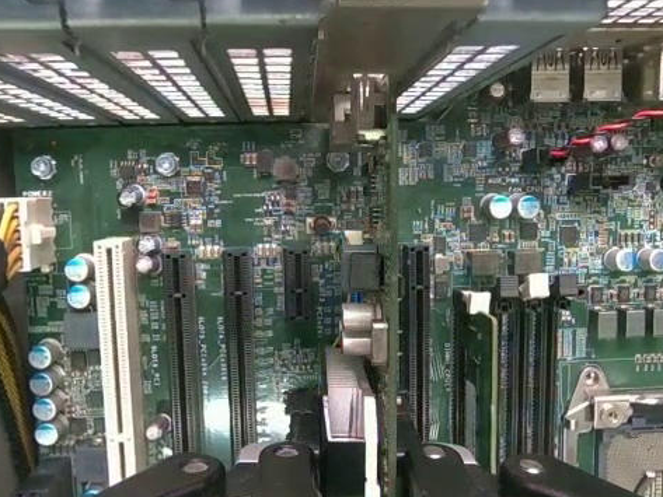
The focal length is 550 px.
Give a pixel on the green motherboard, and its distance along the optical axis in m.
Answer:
(262, 186), 0.191 m

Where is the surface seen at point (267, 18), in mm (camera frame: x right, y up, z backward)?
(-10, 35, -82)

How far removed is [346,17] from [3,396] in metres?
0.170

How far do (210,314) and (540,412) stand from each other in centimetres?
12.4

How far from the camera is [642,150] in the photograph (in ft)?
0.656

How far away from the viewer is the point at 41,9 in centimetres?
7.9

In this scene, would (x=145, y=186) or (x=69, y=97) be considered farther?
(x=145, y=186)

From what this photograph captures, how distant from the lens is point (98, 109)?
0.499ft

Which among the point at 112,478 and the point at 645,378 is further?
the point at 645,378

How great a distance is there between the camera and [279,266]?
19.4cm

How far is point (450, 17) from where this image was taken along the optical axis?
8.5cm

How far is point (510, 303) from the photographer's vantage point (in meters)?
0.187

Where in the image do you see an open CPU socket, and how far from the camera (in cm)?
(662, 438), 20.8 cm

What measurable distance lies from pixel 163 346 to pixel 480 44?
0.146 metres

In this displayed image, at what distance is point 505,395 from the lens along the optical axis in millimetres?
200

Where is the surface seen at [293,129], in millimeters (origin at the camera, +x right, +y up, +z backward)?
(-13, 41, -190)

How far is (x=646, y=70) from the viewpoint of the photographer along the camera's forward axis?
0.575 feet

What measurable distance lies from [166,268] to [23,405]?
0.068 metres

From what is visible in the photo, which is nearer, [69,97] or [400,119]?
[69,97]

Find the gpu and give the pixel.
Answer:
(353, 326)
